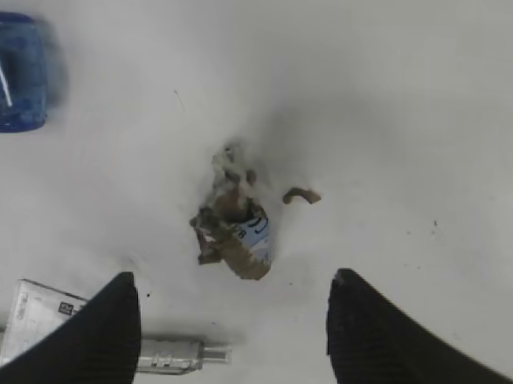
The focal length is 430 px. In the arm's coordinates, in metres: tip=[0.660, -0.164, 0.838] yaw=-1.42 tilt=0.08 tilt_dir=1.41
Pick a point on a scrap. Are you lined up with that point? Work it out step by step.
Scrap: at (235, 229)
Where the gripper would land: (233, 250)
Gap right in the image: about 0.000 m
Gap up in the image: about 0.007 m
Image right, in the arm's axes = (cos(yaw), sin(yaw)) = (cos(-1.42), sin(-1.42)) = (0.150, -0.989)
Image up, in the arm's axes = (-sin(yaw), cos(yaw)) = (0.989, 0.150)
Move = gap right * image right + gap up * image up = 0.000 * (0.150, -0.989) + 0.007 * (0.989, 0.150) = (0.007, 0.001) m
New position = tip + move = (0.660, -0.164) + (0.007, 0.001) = (0.667, -0.163) m
Distance to move = sqrt(0.007^2 + 0.001^2) = 0.007 m
Lined up (within 0.02 m)? 0.007 < 0.02, so yes
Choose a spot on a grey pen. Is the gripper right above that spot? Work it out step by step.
Grey pen: at (173, 356)
Where the gripper would land: (233, 250)
Gap right in the image: about -0.024 m
Gap up in the image: about -0.055 m
Image right, in the arm's axes = (cos(yaw), sin(yaw)) = (cos(-1.42), sin(-1.42)) = (0.150, -0.989)
Image up, in the arm's axes = (-sin(yaw), cos(yaw)) = (0.989, 0.150)
Move = gap right * image right + gap up * image up = -0.024 * (0.150, -0.989) + (-0.055) * (0.989, 0.150) = (-0.058, 0.015) m
New position = tip + move = (0.660, -0.164) + (-0.058, 0.015) = (0.602, -0.149) m
Distance to move = sqrt((-0.058)^2 + 0.015^2) = 0.060 m
Lined up (within 0.02 m)? 0.060 >= 0.02, so no
